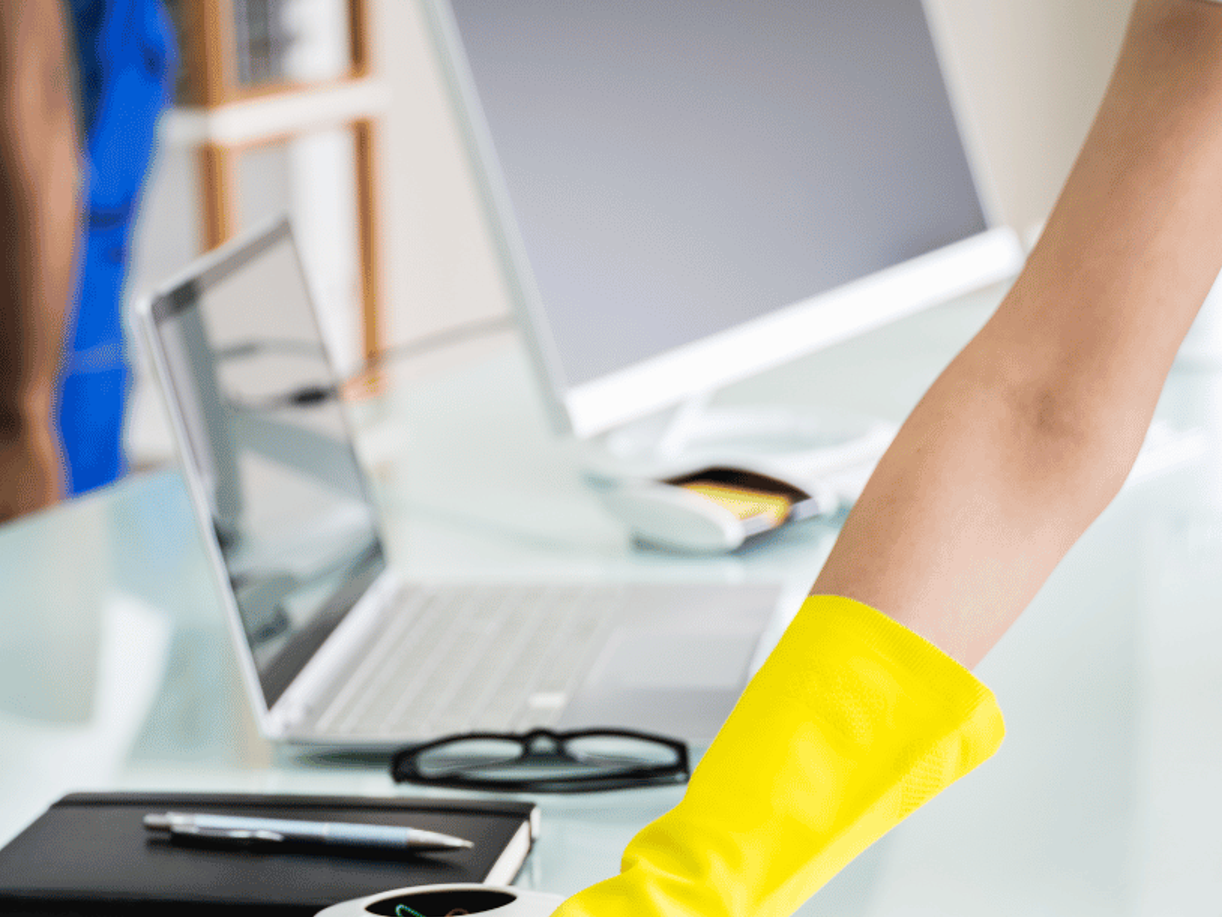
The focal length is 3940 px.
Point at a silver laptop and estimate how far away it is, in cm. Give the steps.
Position in the image: (340, 560)
Opposite edges: (138, 329), (703, 739)
Span in pixels = √((703 - 138)² + (739 - 329)²) = 698 px
Actual span ≈ 30.1 cm
Distance = focal length × actual span / span in pixels = 3940 × 30.1 / 698 = 169.9 cm
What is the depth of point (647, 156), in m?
1.936
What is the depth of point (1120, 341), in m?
1.376
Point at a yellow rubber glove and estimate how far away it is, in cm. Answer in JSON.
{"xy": [686, 877], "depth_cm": 129.0}
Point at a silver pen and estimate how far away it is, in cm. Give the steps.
Position in the image: (299, 835)
Opposite edges: (147, 826), (470, 842)
Span in pixels = √((470 - 147)² + (842 - 826)²) = 323 px
Actual span ≈ 11.6 cm
Distance = focal length × actual span / span in pixels = 3940 × 11.6 / 323 = 141.5 cm
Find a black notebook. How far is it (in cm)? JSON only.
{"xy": [219, 883], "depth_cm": 138.4}
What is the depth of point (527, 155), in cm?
187.9
